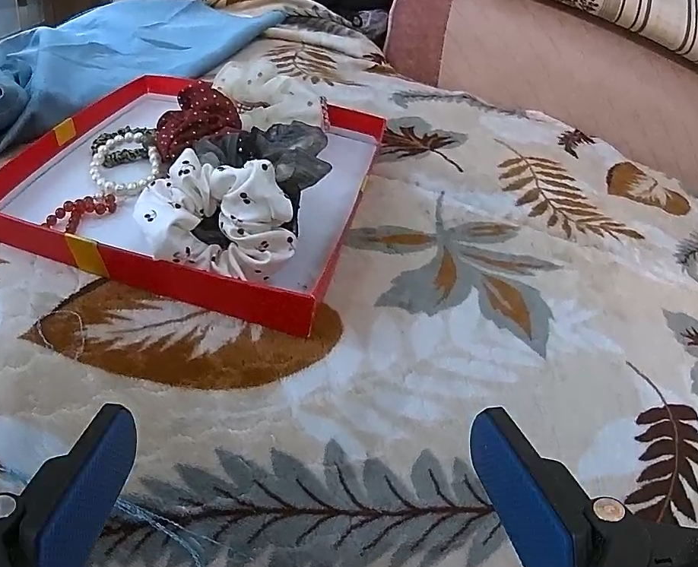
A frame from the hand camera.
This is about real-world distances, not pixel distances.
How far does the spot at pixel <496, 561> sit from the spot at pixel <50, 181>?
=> 39.0 cm.
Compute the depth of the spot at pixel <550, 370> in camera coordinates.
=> 26.4 cm.
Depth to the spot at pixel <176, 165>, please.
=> 23.3 cm.
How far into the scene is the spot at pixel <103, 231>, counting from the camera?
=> 28.0 cm.
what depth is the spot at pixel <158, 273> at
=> 23.9 cm.
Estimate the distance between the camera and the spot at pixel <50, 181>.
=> 31.1 cm.
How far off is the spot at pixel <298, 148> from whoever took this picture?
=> 26.3 cm.
